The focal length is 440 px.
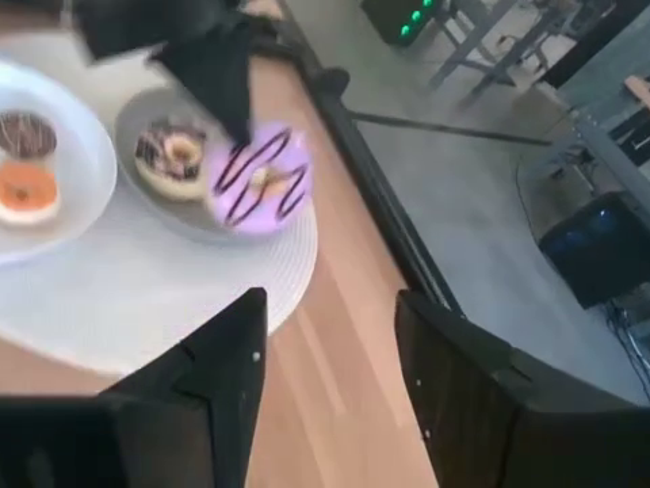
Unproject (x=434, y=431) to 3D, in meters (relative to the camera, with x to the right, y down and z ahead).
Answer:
(0.021, 0.036, 0.086)

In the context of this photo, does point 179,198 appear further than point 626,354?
No

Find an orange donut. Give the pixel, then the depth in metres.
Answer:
[20,193], 0.295 metres

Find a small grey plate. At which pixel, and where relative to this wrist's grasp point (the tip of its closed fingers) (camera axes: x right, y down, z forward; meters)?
[152,110], offset (-0.171, -0.148, 0.307)

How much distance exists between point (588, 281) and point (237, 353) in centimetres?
286.1

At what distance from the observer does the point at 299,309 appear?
0.407 m

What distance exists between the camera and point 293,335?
389mm

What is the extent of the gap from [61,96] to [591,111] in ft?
10.677

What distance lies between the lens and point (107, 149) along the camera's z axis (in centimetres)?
36.0

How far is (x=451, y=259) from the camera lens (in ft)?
7.071

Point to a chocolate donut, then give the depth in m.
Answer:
(20, 133), 0.320 m

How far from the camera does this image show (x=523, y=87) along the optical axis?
4316 mm

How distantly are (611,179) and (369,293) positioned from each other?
9.789 feet

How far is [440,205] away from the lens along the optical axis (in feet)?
7.838

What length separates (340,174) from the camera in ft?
1.831

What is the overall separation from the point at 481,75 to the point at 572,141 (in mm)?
1058

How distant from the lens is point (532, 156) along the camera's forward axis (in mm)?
3498

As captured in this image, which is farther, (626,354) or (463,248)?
(626,354)

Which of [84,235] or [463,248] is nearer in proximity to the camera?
[84,235]

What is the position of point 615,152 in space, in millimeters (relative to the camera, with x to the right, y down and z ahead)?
(1693, -535, 2691)
